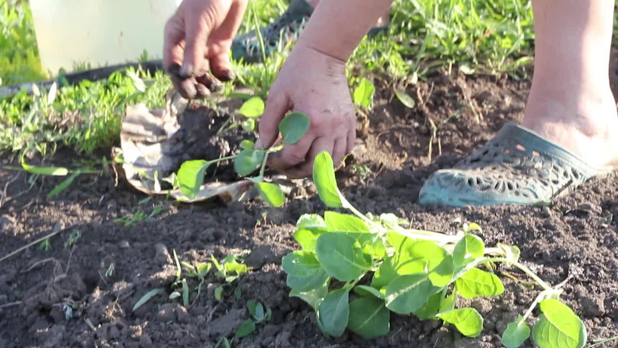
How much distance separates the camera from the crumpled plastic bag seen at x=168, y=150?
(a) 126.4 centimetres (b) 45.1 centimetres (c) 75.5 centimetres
a

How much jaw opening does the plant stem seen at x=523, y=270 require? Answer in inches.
0.2 inches

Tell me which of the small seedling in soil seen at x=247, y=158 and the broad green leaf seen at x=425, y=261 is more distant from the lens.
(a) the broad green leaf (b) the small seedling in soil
b

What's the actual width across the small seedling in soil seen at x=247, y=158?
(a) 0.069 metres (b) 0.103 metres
b

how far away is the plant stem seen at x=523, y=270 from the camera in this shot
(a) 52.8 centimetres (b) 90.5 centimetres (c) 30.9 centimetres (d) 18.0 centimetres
b

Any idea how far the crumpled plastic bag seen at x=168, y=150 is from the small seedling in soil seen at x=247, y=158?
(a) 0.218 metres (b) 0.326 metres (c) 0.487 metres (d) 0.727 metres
a

